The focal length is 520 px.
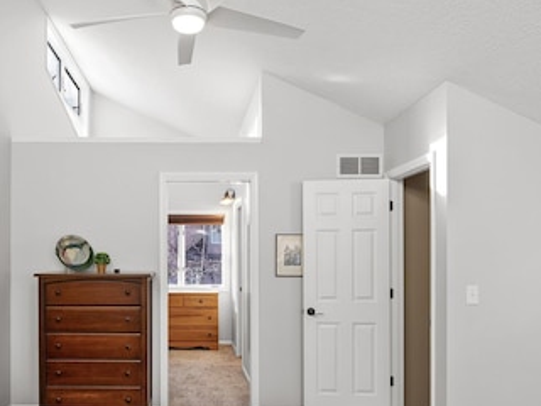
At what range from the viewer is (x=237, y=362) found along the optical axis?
6.81 meters

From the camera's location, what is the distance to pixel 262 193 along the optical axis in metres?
4.66

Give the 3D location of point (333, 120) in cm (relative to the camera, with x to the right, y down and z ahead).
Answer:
(53, -70, 488)

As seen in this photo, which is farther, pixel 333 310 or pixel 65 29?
pixel 65 29

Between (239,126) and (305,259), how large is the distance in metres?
2.80

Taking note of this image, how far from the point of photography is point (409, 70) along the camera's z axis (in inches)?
151

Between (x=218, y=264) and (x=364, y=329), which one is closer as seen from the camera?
(x=364, y=329)

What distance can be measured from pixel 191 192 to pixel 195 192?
5 centimetres

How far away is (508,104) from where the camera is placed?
368 centimetres

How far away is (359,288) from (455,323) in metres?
1.12

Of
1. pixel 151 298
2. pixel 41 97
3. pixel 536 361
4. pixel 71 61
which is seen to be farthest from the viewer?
pixel 71 61

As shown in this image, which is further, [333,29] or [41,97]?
[41,97]

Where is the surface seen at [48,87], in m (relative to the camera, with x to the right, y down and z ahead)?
(-2.29, -1.19, 5.22)

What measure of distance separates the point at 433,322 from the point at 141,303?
2109mm

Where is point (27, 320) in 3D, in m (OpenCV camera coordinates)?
(-2.09, 1.00, 4.15)

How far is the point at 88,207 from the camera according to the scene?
4.39 meters

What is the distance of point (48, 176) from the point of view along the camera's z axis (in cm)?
435

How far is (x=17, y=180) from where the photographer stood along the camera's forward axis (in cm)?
429

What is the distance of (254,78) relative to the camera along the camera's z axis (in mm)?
5067

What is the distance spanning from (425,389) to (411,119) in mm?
2303

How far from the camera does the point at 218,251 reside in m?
8.54

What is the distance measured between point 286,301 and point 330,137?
150 centimetres

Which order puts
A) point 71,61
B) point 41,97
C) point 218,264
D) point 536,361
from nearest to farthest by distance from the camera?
point 536,361
point 41,97
point 71,61
point 218,264
